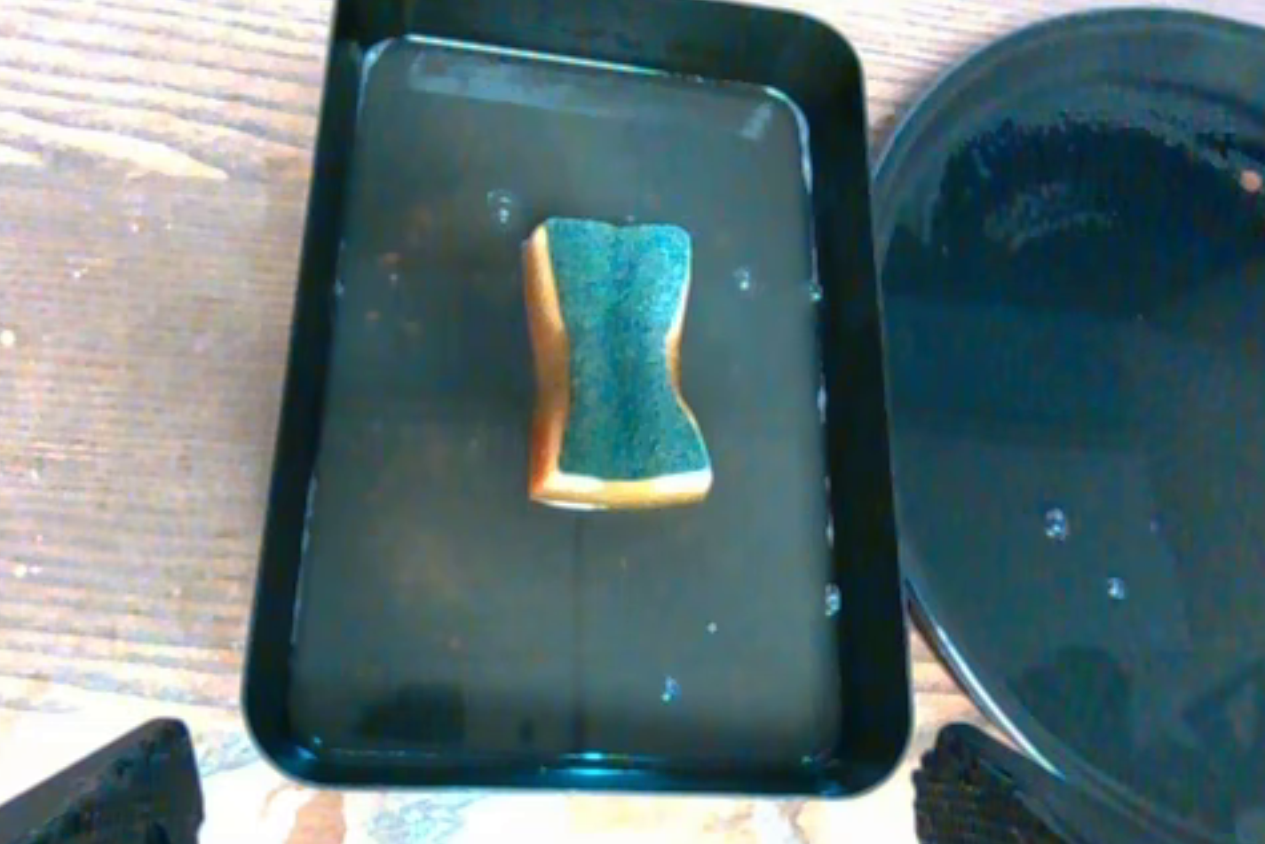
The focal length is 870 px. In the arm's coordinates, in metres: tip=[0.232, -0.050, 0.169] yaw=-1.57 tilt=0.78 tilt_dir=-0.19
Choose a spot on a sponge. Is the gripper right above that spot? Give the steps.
Sponge: pixel (616, 435)
Spot straight below the gripper: (451, 745)
Error right in the picture ≈ 0.045 m
Error up in the picture ≈ 0.091 m
Picture right, in the arm's axes = (cos(yaw), sin(yaw)) = (cos(-1.57), sin(-1.57)) = (0.001, -1.000)
Picture up, in the arm's axes = (-sin(yaw), cos(yaw)) = (1.000, 0.001)
Move = error right * picture right + error up * picture up = 0.045 * (0.001, -1.000) + 0.091 * (1.000, 0.001) = (0.091, -0.045) m
New position = tip + move = (0.232, -0.050) + (0.091, -0.045) = (0.323, -0.095) m
Distance to move = sqrt(0.091^2 + (-0.045)^2) = 0.102 m
Lined up (within 0.02 m)? 0.102 >= 0.02, so no
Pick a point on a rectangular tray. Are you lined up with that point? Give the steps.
Rectangular tray: pixel (509, 642)
Spot straight below the gripper: (451, 745)
Error right in the picture ≈ 0.017 m
Error up in the picture ≈ 0.031 m
Picture right, in the arm's axes = (cos(yaw), sin(yaw)) = (cos(-1.57), sin(-1.57)) = (0.001, -1.000)
Picture up, in the arm's axes = (-sin(yaw), cos(yaw)) = (1.000, 0.001)
Move = error right * picture right + error up * picture up = 0.017 * (0.001, -1.000) + 0.031 * (1.000, 0.001) = (0.031, -0.017) m
New position = tip + move = (0.232, -0.050) + (0.031, -0.017) = (0.263, -0.067) m
Distance to move = sqrt(0.031^2 + (-0.017)^2) = 0.035 m
Lined up (within 0.02 m)? 0.035 >= 0.02, so no
